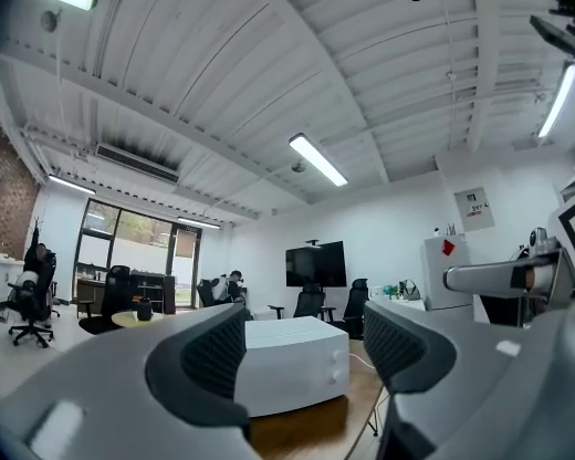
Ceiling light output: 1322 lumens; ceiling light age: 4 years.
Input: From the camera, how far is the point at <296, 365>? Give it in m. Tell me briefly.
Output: Roughly 0.42 m from the viewpoint.
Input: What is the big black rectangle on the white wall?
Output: A screen or TV
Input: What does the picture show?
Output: A wide-angle view from a gripper of a white box-shaped object on a wooden surface, in an office with chairs, a wall screen and people in the background.
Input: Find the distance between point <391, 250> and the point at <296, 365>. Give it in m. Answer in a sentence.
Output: They're about 2.56 m apart.
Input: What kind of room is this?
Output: An office or workshop
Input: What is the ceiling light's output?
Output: 1322 lumens
